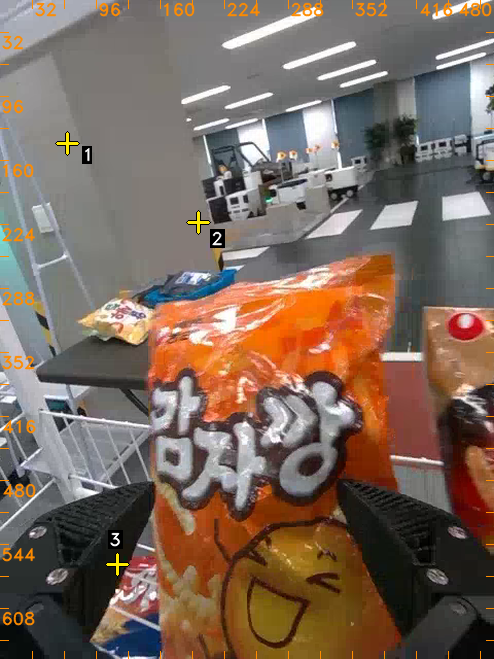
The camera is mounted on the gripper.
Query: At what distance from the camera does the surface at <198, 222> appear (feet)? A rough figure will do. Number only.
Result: 7
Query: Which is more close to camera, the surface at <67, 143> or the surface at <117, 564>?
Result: surface at <117, 564>
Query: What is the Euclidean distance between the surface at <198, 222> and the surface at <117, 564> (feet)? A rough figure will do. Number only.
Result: 7
